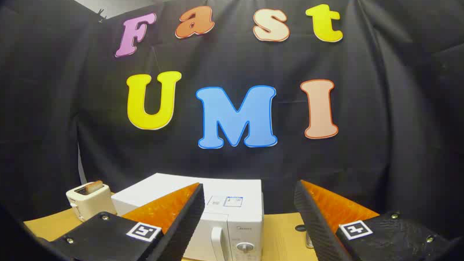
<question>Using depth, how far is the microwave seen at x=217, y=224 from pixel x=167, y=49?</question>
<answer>The microwave seen at x=217, y=224 and pixel x=167, y=49 are 89.1 cm apart.</answer>
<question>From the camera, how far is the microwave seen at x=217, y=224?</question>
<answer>The z-distance from the camera to the microwave seen at x=217, y=224 is 36.1 cm.</answer>
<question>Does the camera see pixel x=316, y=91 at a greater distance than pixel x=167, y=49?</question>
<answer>Nope</answer>
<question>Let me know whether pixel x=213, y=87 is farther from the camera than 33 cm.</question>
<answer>Yep</answer>
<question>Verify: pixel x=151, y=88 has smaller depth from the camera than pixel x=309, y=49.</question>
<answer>Nope</answer>
